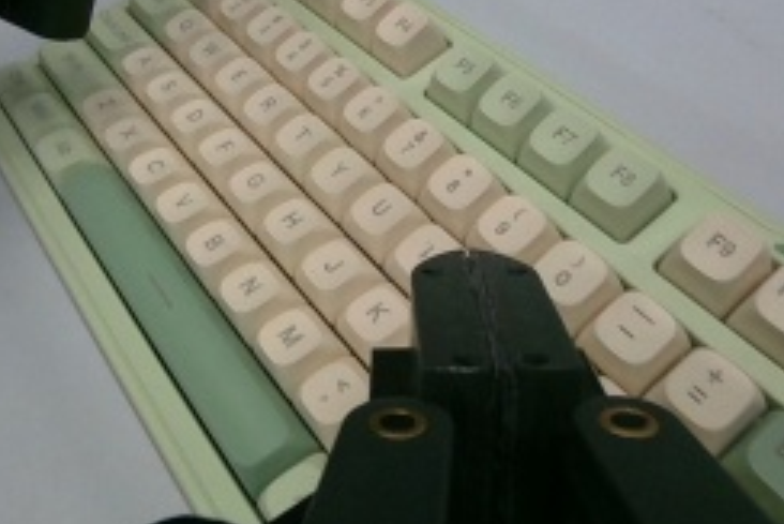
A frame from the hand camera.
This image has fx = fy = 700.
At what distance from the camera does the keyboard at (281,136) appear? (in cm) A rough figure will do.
about 20 centimetres
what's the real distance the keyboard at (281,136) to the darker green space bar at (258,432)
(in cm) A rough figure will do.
about 9 centimetres
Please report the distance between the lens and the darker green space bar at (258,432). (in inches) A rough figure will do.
about 6 inches
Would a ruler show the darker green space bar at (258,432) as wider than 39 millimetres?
no
